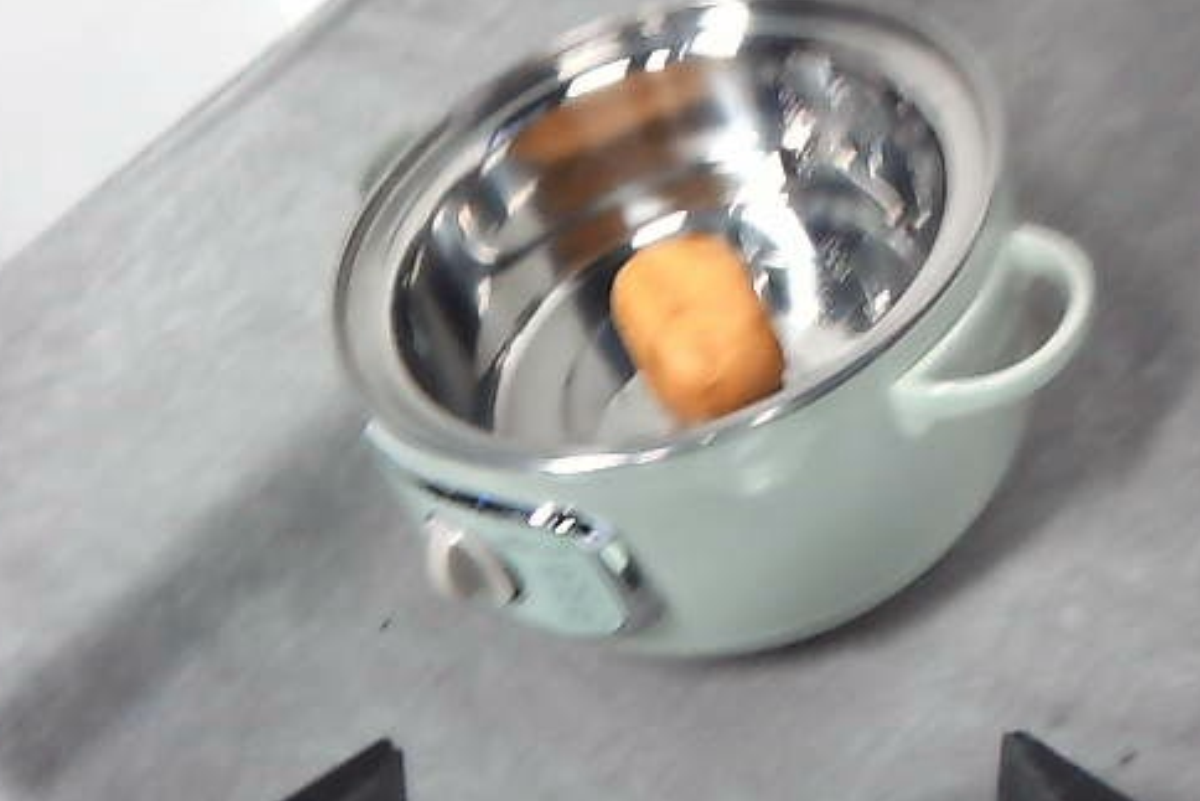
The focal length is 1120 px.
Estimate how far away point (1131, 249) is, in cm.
48.8
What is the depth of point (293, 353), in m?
0.61
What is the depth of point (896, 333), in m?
0.32
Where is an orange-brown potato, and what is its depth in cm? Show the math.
Position in the image: (690, 316)
Endpoints: (633, 356), (756, 298)
Size in the image = sqrt((756 - 633)^2 + (356 - 298)^2) = 136 px
Physical size: about 5.1 cm
Depth = focal length * physical size / size in the image = 1120 * 5.1 / 136 = 42.0 cm
